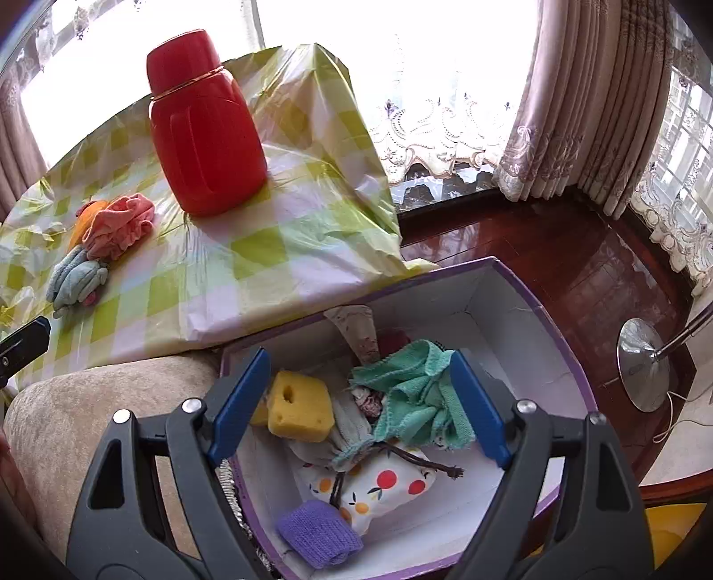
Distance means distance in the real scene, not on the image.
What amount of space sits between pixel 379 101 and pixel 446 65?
27.9cm

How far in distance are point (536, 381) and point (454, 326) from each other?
0.442 feet

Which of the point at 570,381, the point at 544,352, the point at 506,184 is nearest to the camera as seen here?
the point at 570,381

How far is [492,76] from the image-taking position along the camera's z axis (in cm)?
75.5

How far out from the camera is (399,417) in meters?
0.228

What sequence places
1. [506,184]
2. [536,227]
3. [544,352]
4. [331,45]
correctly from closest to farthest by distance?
[544,352]
[331,45]
[506,184]
[536,227]

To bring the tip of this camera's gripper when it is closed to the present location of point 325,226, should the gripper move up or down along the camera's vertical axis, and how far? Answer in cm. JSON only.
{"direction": "up", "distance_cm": 8.7}

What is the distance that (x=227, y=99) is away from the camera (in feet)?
0.740

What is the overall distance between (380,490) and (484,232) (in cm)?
116.0

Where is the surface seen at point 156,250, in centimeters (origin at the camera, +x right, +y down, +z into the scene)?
(-26.2, -3.5, 28.0)

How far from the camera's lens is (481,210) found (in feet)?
4.026

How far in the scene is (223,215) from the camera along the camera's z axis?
0.303 meters

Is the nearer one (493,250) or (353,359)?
(353,359)

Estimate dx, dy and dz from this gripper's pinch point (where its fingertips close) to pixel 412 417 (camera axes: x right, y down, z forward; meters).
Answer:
(0.044, 0.086, 0.087)

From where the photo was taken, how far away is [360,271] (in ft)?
0.782

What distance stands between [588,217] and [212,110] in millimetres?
1843

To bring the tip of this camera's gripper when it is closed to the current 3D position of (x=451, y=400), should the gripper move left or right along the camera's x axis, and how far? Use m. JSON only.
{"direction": "right", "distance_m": 0.075}

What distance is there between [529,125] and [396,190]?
0.630 metres

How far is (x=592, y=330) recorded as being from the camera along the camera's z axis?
860 mm

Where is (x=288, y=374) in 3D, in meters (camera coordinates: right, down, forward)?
(-0.067, 0.090, 0.239)

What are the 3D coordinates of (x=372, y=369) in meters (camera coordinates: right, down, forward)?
(0.011, 0.090, 0.261)

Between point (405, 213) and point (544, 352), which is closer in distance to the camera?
point (544, 352)

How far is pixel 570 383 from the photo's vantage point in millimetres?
202

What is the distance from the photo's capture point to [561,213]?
1.226m

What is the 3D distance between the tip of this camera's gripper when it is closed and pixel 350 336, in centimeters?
14.9

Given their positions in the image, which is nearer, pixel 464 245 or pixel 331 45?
pixel 331 45

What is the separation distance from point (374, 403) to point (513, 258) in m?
1.054
